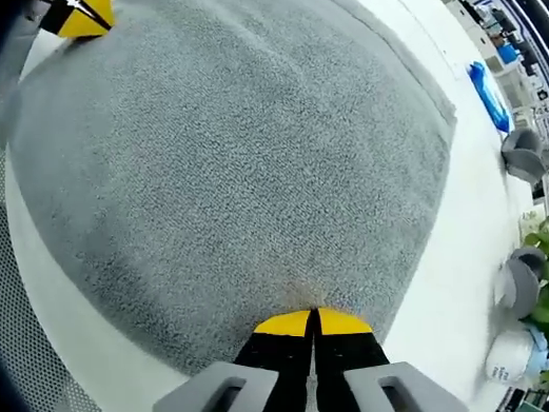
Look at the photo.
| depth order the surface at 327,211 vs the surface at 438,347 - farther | surface at 438,347 |
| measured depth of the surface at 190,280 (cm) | 10.0 |
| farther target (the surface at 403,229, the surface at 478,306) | surface at 478,306 |
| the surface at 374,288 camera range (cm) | 12.9 |
